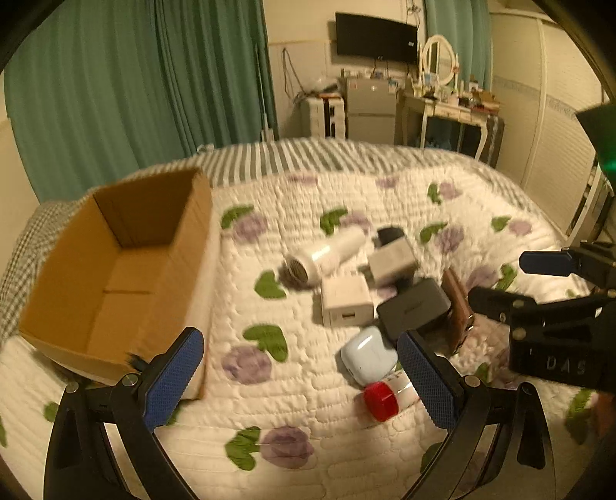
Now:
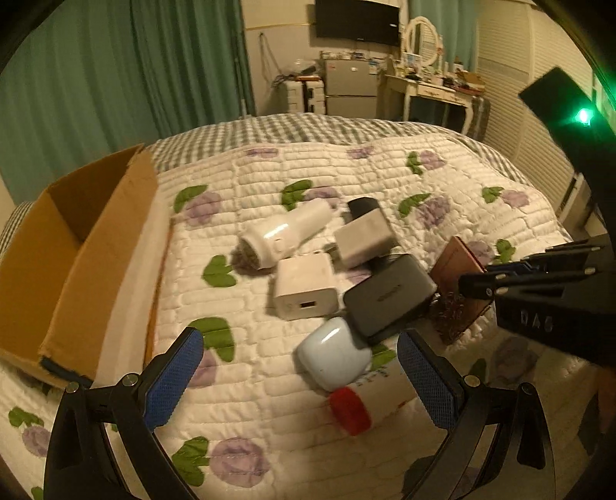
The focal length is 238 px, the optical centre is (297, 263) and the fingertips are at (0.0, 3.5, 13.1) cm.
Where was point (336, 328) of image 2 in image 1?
[371, 335]
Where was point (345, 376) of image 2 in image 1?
[378, 373]
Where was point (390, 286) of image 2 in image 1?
[414, 302]
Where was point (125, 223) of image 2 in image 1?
[193, 239]
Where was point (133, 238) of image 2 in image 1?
[199, 253]
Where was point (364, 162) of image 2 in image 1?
[390, 192]
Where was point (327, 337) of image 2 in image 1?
[364, 342]
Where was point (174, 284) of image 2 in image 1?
[228, 294]
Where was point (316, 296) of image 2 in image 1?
[355, 309]
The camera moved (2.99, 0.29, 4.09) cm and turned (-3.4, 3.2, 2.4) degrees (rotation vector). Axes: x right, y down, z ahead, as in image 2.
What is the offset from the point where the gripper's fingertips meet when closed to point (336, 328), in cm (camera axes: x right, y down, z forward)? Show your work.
Match in image 1: (371, 335)
Lens distortion: too large to triangulate
Depth ≈ 16.8 cm
Right of the camera ≈ 2.9 cm
Down from the camera ≈ 4.8 cm
Offset = (right, down, depth) - fingertips = (2.9, 4.8, 16.8) - (0.0, 3.5, 13.1) = (2.9, 1.3, 3.7) cm
Is that point where the fingertips would close? no
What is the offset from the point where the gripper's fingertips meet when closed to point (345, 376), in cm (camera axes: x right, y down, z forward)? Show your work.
Match in image 1: (378, 373)
Lens distortion: too large to triangulate
Depth ≈ 15.2 cm
Right of the camera ≈ 3.4 cm
Down from the camera ≈ 8.0 cm
Offset = (right, down, depth) - fingertips = (3.4, 8.0, 15.2) - (0.0, 3.5, 13.1) = (3.4, 4.5, 2.1) cm
Is that point where the fingertips would close? no
